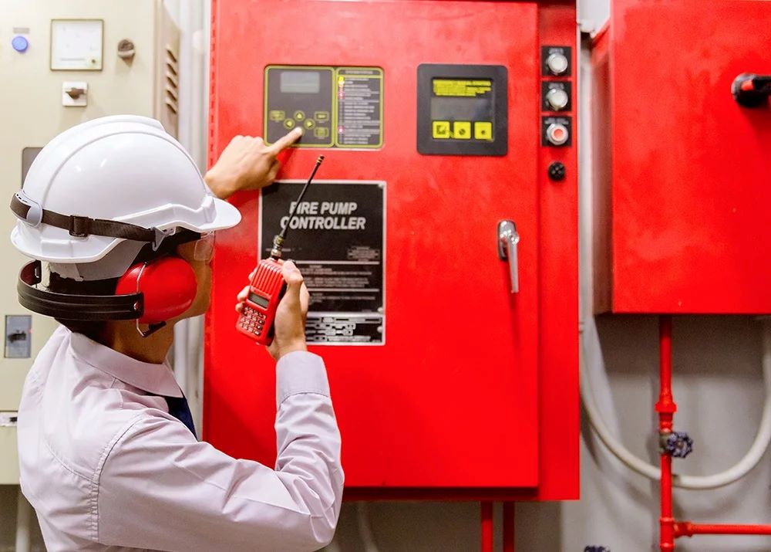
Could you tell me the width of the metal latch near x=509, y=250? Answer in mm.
27 mm

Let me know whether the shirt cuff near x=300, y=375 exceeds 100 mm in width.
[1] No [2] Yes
1

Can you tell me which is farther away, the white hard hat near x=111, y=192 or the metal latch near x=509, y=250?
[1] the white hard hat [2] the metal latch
2

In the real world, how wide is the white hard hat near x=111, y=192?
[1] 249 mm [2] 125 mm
1

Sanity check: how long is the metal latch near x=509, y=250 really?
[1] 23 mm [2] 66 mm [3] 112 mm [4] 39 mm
3

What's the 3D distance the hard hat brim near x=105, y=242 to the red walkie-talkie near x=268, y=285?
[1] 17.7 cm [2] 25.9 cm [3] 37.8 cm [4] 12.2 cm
2

